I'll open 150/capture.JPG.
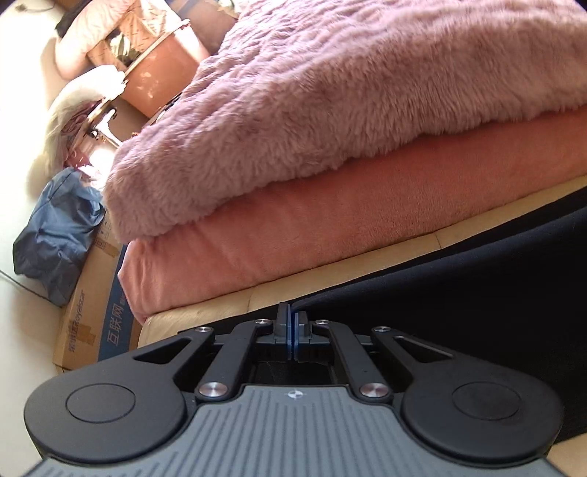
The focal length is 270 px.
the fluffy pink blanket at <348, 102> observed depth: 19.9 cm.
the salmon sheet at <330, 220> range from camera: 24.2 cm.
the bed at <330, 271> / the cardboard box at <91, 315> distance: 108.4 cm.
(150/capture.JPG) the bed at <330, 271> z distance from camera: 24.1 cm.
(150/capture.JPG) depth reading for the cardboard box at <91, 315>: 86.3 cm.
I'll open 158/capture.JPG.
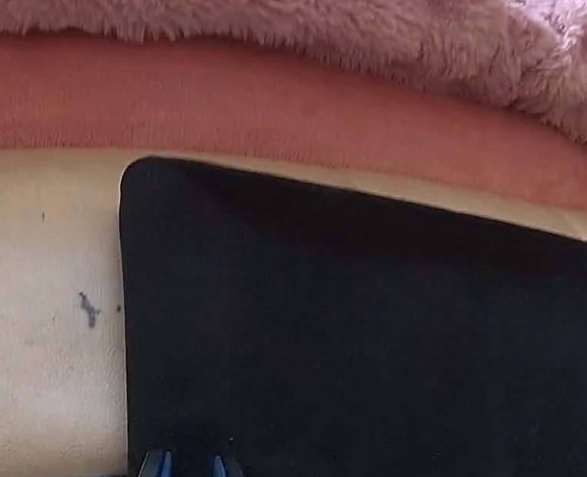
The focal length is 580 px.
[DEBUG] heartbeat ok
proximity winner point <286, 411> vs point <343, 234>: Point <286, 411>.
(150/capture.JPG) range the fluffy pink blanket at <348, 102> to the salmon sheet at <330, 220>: 10.4 cm.
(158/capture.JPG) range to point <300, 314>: 21.2 cm.
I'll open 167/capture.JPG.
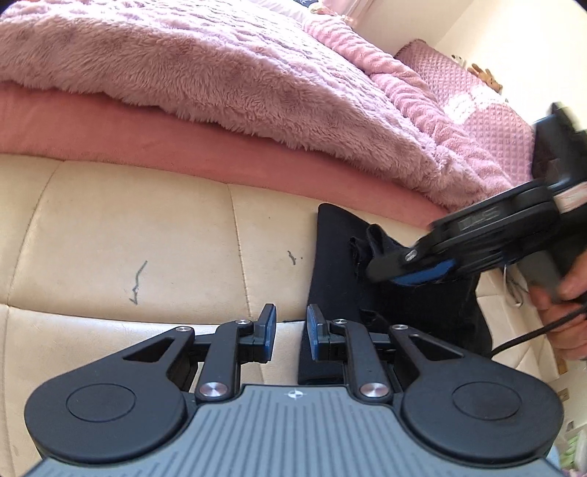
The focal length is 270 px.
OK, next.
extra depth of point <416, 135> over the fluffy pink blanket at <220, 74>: 24.9 cm.
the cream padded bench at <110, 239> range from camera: 17.4 cm.
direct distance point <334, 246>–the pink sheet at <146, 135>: 23.3 cm.
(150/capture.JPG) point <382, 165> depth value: 22.6 cm.
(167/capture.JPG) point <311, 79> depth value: 31.3 cm.
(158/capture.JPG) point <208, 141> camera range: 28.4 cm.
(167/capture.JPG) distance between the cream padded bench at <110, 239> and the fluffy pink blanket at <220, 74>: 20.9 cm.
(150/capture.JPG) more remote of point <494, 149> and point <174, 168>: Point <174, 168>.
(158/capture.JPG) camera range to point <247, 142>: 29.4 cm.
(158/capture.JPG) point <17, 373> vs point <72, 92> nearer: Point <17, 373>.
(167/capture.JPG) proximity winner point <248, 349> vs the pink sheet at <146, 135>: Point <248, 349>.
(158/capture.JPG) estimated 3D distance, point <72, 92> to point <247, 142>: 9.1 cm.
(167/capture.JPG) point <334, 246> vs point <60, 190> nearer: Point <60, 190>.
